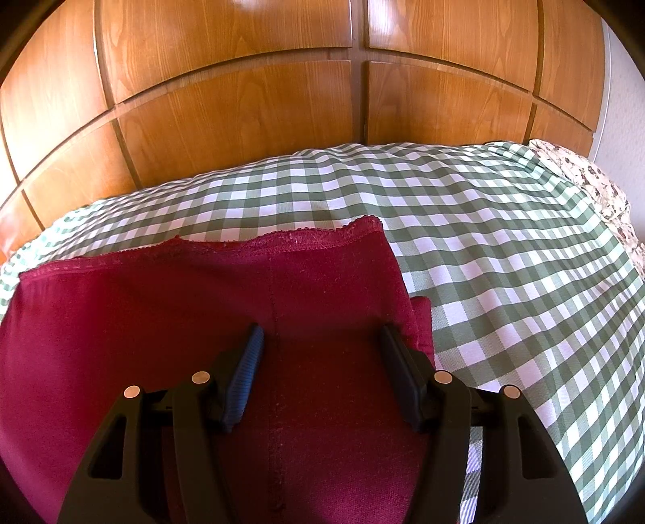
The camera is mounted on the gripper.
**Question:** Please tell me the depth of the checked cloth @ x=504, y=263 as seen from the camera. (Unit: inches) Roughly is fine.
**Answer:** approx. 6 inches

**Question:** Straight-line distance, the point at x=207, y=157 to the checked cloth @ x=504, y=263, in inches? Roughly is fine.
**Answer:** approx. 16 inches

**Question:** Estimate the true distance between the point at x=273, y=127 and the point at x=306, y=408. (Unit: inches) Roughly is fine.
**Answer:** approx. 14 inches

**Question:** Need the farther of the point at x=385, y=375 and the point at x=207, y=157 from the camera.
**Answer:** the point at x=207, y=157

